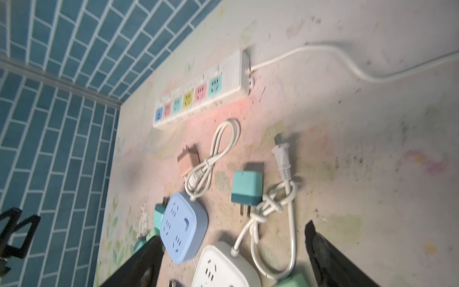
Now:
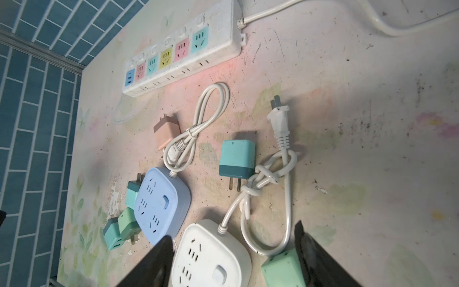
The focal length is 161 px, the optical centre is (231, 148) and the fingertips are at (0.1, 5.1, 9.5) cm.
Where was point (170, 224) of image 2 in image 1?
[190, 244]
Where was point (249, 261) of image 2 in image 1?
[259, 283]
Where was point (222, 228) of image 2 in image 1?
[234, 251]
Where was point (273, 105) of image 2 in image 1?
[276, 141]
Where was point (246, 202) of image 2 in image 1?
[255, 228]
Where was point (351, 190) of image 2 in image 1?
[348, 220]
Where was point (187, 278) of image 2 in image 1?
out of view
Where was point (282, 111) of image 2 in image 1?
[283, 148]
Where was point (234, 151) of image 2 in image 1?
[244, 181]
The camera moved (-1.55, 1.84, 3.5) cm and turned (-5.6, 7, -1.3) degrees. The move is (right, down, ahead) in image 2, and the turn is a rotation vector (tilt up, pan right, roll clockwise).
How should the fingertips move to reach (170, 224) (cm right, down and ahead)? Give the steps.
In image 1: (190, 244)
Lens distortion: small
Without the rotation = (190, 244) rotated by (5.6, -7, 1.3) degrees = (169, 226)
Parallax in y = 226 - 224 = 2 px, too small to triangulate
Estimated depth: about 24.7 cm
Right of the camera: about -9.4 cm
Down from the camera: about 10.8 cm
Offset = (right, down, depth) - fingertips = (-9.4, 10.8, 24.7) - (0.1, 5.1, 9.5) = (-9.5, 5.7, 15.2) cm
Would the fingertips close on that exact spot? no
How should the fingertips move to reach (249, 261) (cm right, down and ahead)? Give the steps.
In image 1: (259, 283)
Lens distortion: small
Without the rotation = (259, 283) rotated by (5.6, -7, 1.3) degrees = (235, 257)
Parallax in x = 235 - 249 = -14 px
Pixels from centre = 235 - 231 = 4 px
Depth = (focal length * move right - pixels from centre * move ahead) / parallax = (161 * (-1.55) - 4 * 3.5) / (-14) = (-249.55 - 14) / (-14) = -263.55 / (-14) = 18.8 cm
Right of the camera: about 2.1 cm
Down from the camera: about 12.2 cm
Offset = (right, down, depth) - fingertips = (2.1, 12.2, 18.8) - (0.1, 5.1, 9.5) = (2.0, 7.1, 9.3) cm
Would the fingertips close on that exact spot? no
